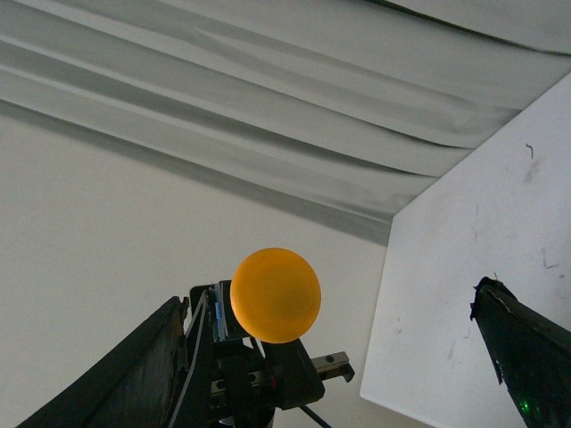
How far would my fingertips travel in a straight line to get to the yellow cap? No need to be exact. 4 cm
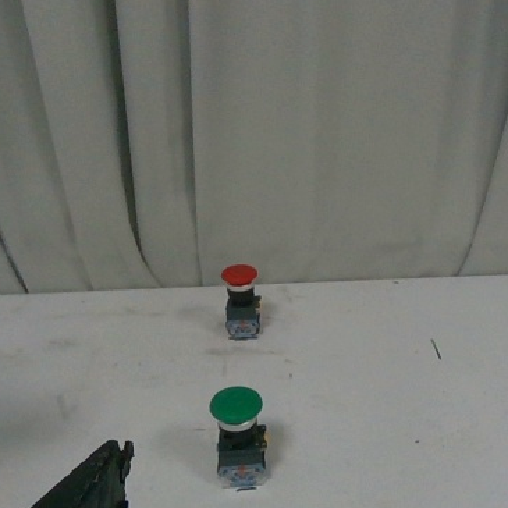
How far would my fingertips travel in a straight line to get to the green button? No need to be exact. 31 cm
